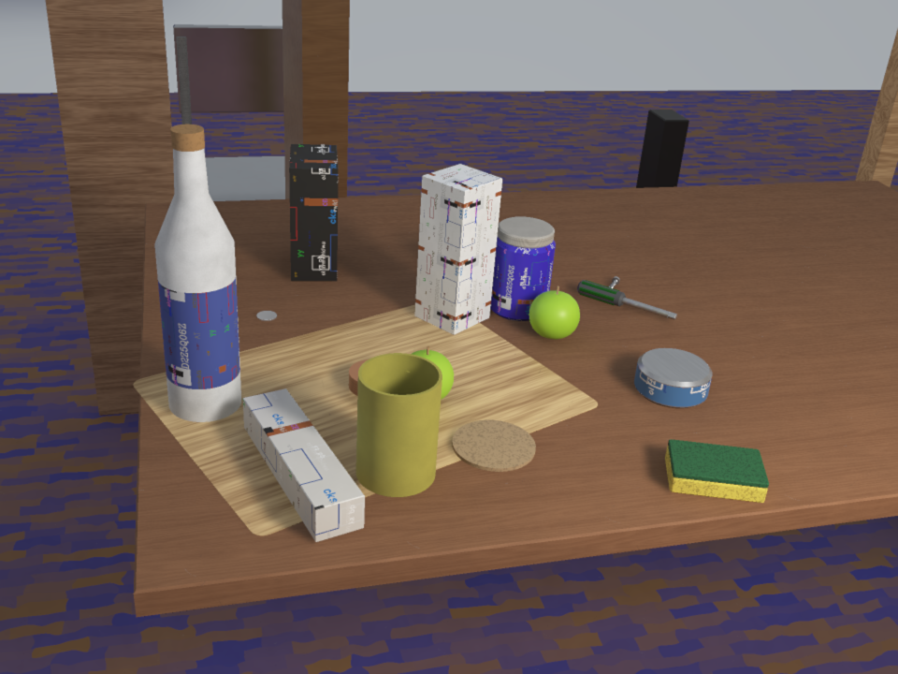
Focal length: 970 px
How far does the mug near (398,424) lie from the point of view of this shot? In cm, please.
I'd say 88.5 centimeters.
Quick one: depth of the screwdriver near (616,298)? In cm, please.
The camera is 130.5 centimeters from the screwdriver near (616,298).
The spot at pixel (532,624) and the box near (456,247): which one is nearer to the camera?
The box near (456,247) is closest.
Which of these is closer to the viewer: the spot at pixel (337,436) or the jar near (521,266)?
The spot at pixel (337,436), it seems.
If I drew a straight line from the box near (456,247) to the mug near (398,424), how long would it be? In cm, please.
I get 33.8 centimeters.
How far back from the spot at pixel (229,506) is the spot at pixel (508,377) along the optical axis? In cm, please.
Depth difference is 23.5 centimeters.
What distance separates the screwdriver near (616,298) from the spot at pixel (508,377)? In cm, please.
Best guess: 25.3 centimeters.
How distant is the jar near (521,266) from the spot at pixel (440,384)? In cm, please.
Roughly 36.0 centimeters.
